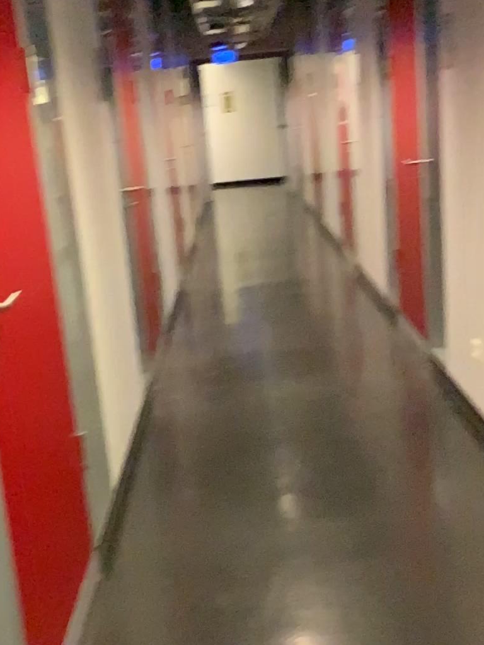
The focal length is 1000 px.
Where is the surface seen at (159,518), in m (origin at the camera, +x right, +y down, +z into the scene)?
(-0.30, 0.71, 3.58)

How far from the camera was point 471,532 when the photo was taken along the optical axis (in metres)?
3.25

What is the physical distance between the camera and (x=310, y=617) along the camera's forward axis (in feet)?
9.17

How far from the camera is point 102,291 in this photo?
3915mm

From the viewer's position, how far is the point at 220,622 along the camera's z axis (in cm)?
281

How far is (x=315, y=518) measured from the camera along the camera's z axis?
3480mm

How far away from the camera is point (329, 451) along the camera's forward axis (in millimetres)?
4095

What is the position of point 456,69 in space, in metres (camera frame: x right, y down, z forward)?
(0.91, -1.07, 4.34)

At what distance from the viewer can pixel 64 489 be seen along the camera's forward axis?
2730 millimetres

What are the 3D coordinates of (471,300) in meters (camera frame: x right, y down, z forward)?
(0.99, -0.09, 4.34)

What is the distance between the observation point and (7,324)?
219 centimetres

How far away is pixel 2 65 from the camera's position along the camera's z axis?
7.88ft
